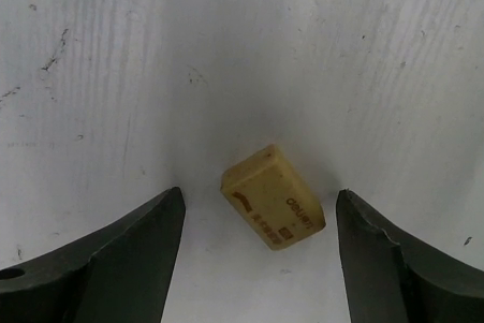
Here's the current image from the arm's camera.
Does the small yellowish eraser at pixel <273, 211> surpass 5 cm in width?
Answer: no
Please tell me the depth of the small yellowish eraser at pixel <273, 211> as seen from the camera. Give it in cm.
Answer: 14.0 cm
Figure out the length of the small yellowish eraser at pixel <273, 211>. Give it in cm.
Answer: 3.4 cm
